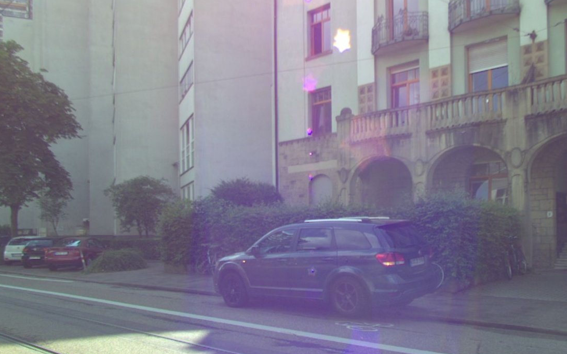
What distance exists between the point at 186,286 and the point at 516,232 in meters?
9.23

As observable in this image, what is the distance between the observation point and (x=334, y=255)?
8.75 metres

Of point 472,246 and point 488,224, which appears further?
point 488,224

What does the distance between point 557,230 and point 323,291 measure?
9662mm

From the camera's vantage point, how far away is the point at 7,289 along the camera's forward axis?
15.1 m

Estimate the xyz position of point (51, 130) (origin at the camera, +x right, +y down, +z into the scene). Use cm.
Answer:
(-1267, -239, 2923)

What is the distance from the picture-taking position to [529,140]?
14065 mm

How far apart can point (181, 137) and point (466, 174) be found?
21.2 meters

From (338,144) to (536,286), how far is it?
8.95 meters

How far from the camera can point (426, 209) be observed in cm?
1174

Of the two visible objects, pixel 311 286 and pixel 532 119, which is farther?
pixel 532 119

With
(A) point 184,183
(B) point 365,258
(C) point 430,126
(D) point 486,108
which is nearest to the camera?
(B) point 365,258

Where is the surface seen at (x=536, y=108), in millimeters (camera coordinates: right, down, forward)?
(6934, -1813, 14077)

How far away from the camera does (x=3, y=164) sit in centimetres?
2822

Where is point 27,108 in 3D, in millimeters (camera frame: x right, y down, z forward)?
(-13570, -3475, 28557)

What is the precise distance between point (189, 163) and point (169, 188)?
2164 millimetres

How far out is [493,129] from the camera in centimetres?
1478

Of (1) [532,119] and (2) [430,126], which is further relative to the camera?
(2) [430,126]

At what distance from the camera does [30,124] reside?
2817cm

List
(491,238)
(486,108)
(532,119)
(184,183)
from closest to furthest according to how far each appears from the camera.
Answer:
(491,238) < (532,119) < (486,108) < (184,183)

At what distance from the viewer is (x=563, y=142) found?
14849 mm

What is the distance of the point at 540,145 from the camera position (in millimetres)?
13877

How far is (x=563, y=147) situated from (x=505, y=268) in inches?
180
